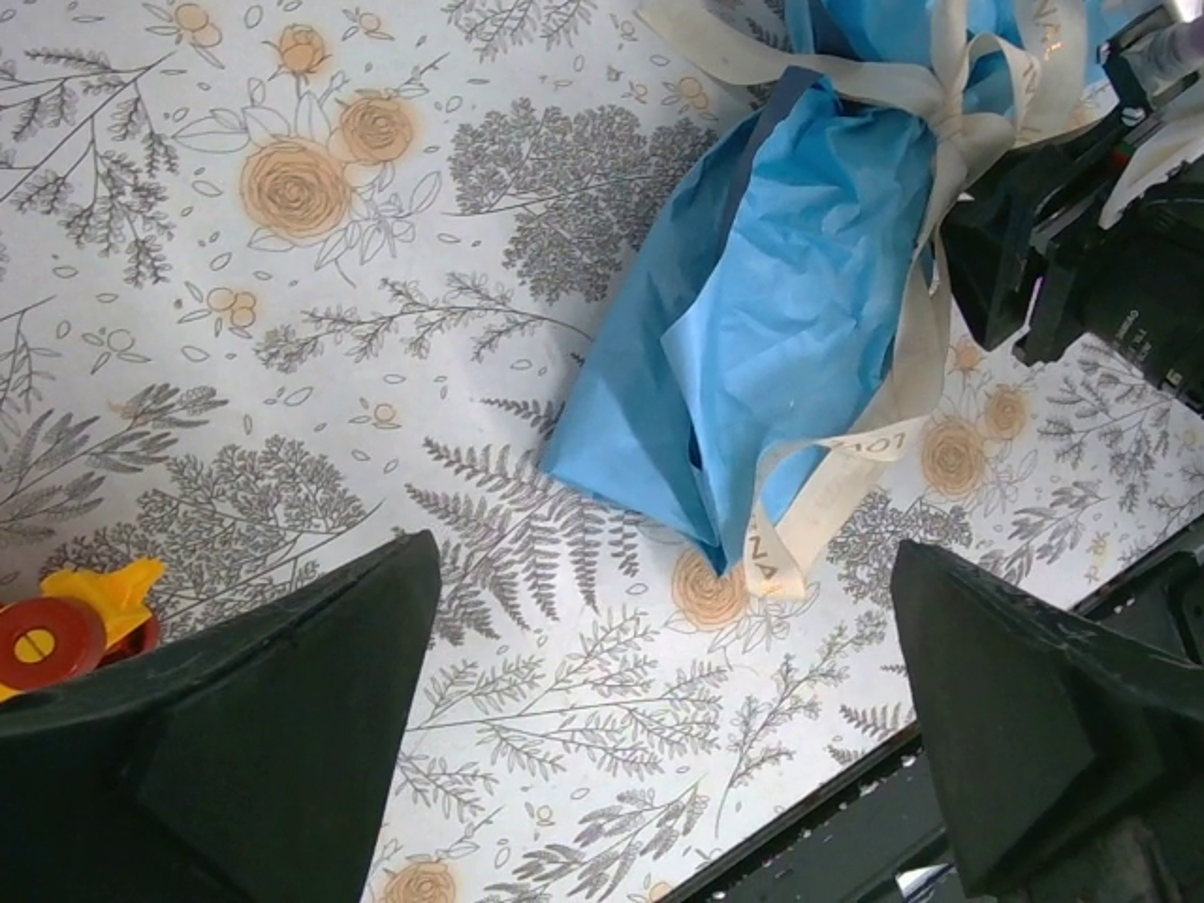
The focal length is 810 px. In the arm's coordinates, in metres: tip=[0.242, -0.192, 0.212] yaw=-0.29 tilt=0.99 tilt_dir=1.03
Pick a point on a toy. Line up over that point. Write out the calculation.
Toy: pixel (17, 648)
Going straight down, the gripper lands at: (501, 538)
Error right in the image ≈ -0.146 m
Error up in the image ≈ -0.029 m
Image right, in the arm's axes = (cos(yaw), sin(yaw)) = (cos(-0.29), sin(-0.29)) = (0.958, -0.286)
Image up, in the arm's axes = (-sin(yaw), cos(yaw)) = (0.286, 0.958)
Move = error right * image right + error up * image up = -0.146 * (0.958, -0.286) + (-0.029) * (0.286, 0.958) = (-0.148, 0.014) m
New position = tip + move = (0.242, -0.192) + (-0.148, 0.014) = (0.094, -0.178) m
Distance to move = sqrt((-0.148)^2 + 0.014^2) = 0.149 m
Lined up before moving (within 0.02 m)? 0.149 >= 0.02, so no
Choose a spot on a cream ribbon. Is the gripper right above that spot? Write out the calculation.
Cream ribbon: pixel (903, 85)
Going straight down, the gripper lands at: (501, 538)
Error right in the image ≈ 0.149 m
Error up in the image ≈ 0.186 m
Image right, in the arm's axes = (cos(yaw), sin(yaw)) = (cos(-0.29), sin(-0.29)) = (0.958, -0.286)
Image up, in the arm's axes = (-sin(yaw), cos(yaw)) = (0.286, 0.958)
Move = error right * image right + error up * image up = 0.149 * (0.958, -0.286) + 0.186 * (0.286, 0.958) = (0.196, 0.136) m
New position = tip + move = (0.242, -0.192) + (0.196, 0.136) = (0.438, -0.056) m
Distance to move = sqrt(0.196^2 + 0.136^2) = 0.239 m
Lined up (within 0.02 m)? 0.239 >= 0.02, so no
